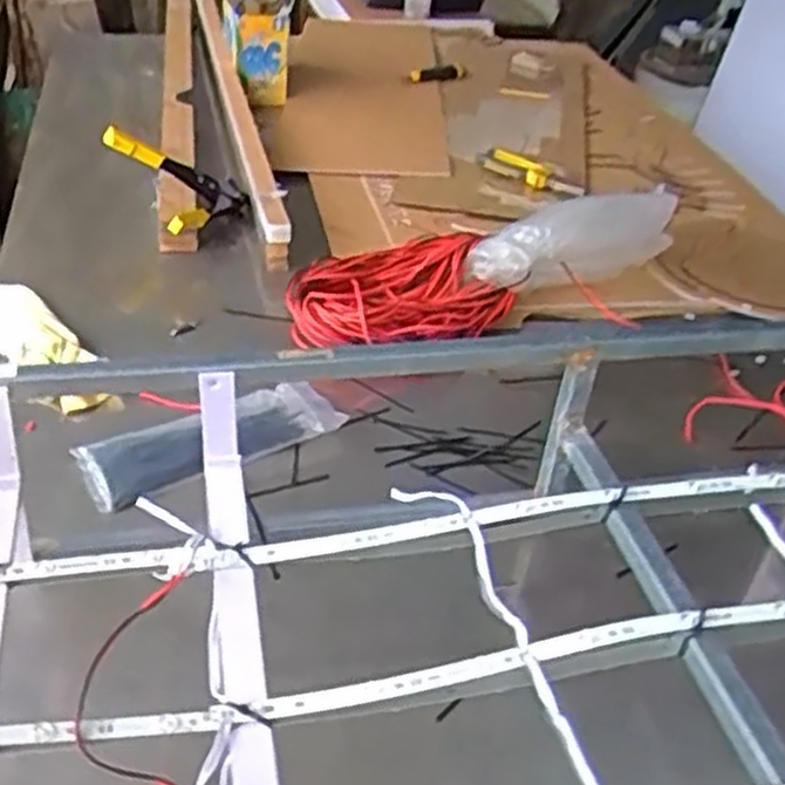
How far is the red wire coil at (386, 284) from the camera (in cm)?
115.2
